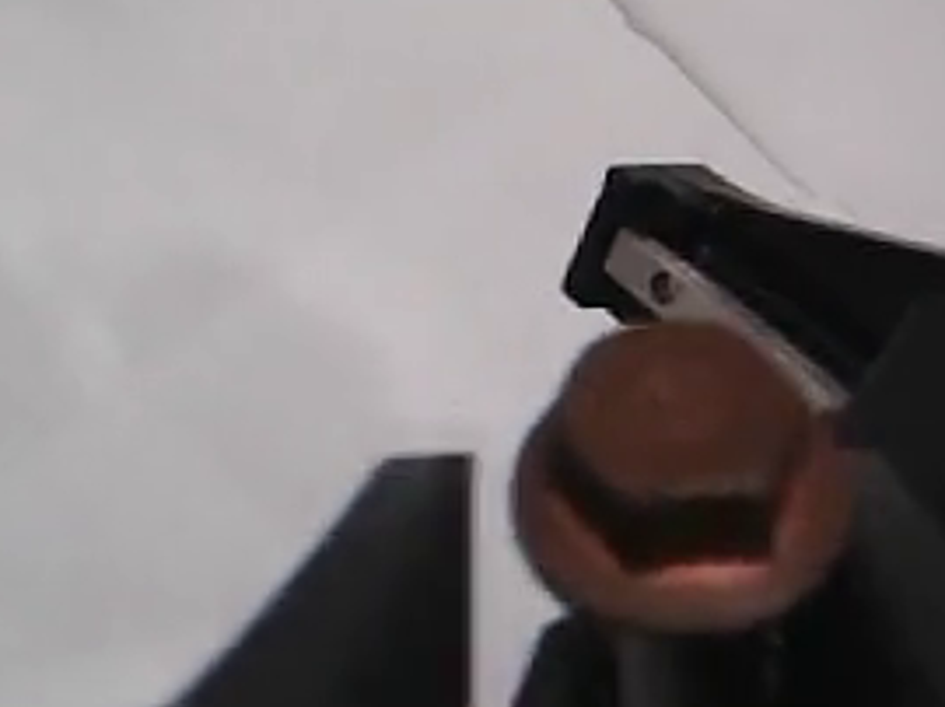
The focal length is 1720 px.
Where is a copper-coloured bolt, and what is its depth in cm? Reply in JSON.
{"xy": [680, 488], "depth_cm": 9.3}
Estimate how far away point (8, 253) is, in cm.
50.5
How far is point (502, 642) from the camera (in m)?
0.516
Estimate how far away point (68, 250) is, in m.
0.519
